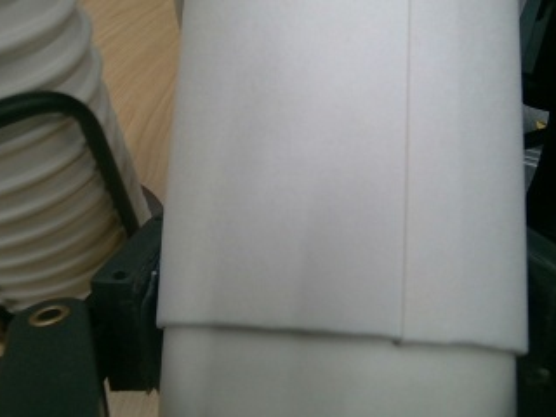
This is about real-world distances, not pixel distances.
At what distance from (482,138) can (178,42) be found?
35.7 centimetres

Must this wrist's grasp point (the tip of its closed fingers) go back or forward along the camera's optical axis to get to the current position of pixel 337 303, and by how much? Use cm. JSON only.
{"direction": "back", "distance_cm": 5.0}

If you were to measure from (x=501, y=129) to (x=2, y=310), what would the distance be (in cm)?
19.9

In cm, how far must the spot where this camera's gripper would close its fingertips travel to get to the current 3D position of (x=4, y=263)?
11.7

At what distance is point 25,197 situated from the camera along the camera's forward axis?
124 millimetres

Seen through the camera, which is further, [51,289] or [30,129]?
[51,289]

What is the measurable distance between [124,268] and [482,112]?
0.07 metres

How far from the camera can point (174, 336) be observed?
2.71 inches

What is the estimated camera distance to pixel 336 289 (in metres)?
0.06

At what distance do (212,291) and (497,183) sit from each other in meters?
0.05

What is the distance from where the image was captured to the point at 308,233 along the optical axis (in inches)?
2.53

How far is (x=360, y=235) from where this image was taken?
6.4cm

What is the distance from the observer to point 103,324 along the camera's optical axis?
0.07 metres

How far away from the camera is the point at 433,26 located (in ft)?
0.22

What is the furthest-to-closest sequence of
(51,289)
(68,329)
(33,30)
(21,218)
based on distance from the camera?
(51,289) → (21,218) → (33,30) → (68,329)

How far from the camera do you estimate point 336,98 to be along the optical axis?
0.215 feet

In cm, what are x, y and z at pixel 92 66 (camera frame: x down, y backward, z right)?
(-4.9, -13.0, -6.3)

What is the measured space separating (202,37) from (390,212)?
0.156 ft

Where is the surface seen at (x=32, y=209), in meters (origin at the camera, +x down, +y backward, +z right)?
(0.000, -0.127, -0.082)

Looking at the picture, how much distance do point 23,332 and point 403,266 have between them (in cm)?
6.4

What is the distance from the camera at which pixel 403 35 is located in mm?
66

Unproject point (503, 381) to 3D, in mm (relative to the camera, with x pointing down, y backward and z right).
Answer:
(31, -66, 40)

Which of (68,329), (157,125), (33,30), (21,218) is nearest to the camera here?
(68,329)

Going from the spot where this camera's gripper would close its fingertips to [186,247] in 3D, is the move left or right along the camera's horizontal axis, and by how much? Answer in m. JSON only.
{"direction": "left", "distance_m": 0.029}

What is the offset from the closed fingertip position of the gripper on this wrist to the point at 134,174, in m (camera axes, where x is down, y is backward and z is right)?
(-0.024, -0.067, -0.080)

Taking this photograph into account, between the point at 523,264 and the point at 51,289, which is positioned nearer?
the point at 523,264
